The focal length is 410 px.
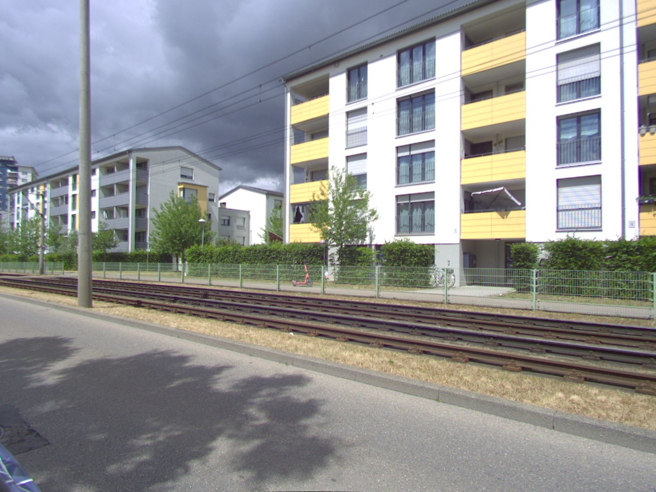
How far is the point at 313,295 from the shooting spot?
56.4ft

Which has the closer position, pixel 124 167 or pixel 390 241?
pixel 390 241

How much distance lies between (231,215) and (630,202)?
160 feet

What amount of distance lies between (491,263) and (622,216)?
6.42 m

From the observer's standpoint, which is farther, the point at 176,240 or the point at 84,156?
the point at 176,240

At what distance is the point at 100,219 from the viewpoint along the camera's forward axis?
51.2 m

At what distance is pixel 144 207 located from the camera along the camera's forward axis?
47167 mm

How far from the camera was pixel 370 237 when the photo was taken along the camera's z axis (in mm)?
24316

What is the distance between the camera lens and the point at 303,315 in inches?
475

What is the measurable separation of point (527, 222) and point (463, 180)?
3.77 m

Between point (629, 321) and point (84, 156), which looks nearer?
point (629, 321)

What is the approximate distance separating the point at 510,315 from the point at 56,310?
12.4m

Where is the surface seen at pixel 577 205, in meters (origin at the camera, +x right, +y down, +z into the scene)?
(10.73, -1.68, 17.98)

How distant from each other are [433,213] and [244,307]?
41.2 feet

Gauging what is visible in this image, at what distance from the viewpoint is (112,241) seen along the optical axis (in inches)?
1639

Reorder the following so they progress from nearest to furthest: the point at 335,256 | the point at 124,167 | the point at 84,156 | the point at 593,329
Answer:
the point at 593,329 < the point at 84,156 < the point at 335,256 < the point at 124,167

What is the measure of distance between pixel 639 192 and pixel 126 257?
43.0 metres

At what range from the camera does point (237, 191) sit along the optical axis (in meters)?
62.5

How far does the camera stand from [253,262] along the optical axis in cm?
2620

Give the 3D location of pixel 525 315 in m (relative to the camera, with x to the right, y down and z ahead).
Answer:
(5.36, 1.82, 11.31)

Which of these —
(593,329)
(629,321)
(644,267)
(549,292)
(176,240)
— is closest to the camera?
(593,329)

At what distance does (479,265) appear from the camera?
884 inches

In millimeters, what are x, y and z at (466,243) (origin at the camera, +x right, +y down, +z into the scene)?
(7173, -132, 21510)
